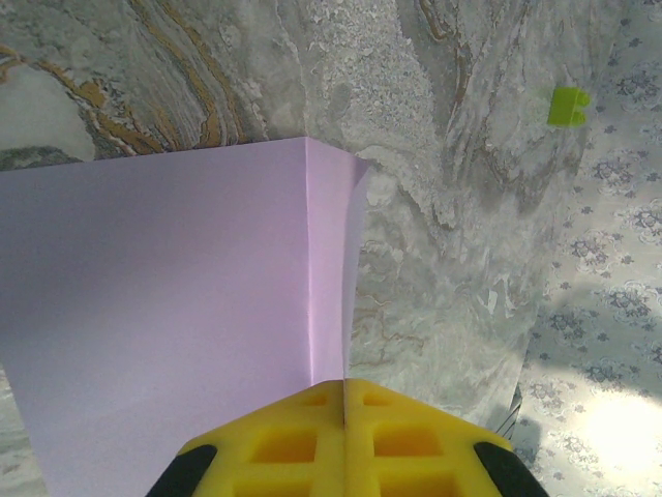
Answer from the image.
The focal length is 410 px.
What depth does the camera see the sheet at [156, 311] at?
11.3 centimeters.
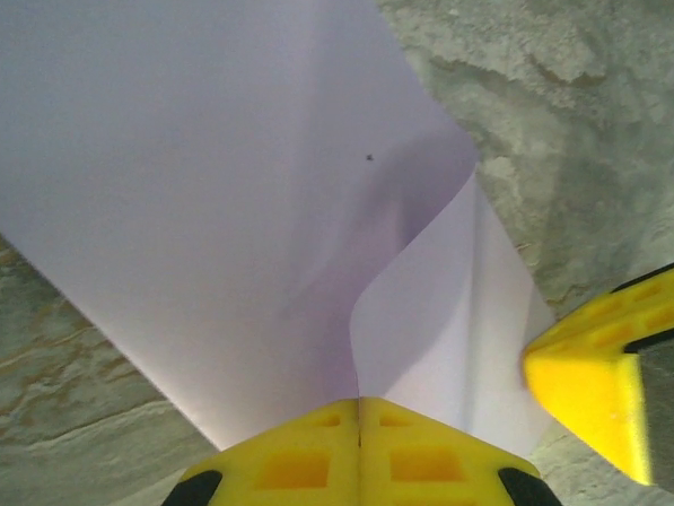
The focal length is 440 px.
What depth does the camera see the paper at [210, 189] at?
9.6 centimeters.
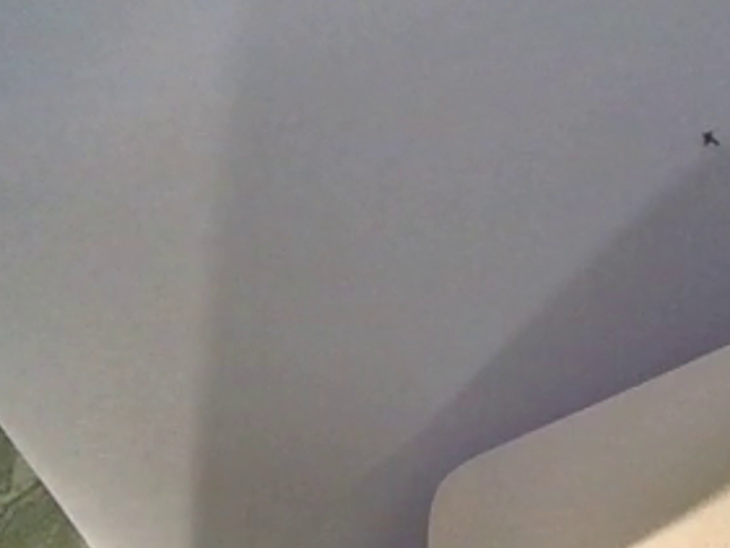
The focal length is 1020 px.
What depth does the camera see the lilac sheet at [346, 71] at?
9.4 centimeters.
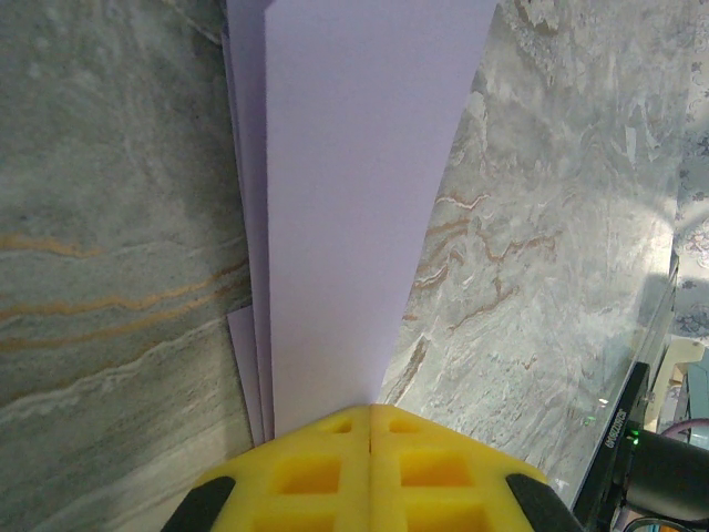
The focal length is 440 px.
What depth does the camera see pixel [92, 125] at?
5.1 centimeters.
